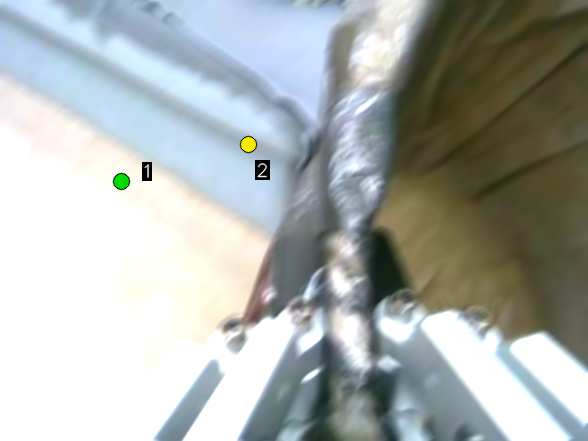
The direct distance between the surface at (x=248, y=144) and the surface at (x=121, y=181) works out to 0.343m.
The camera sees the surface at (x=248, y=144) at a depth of 0.620m.
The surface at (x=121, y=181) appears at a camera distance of 0.757m.
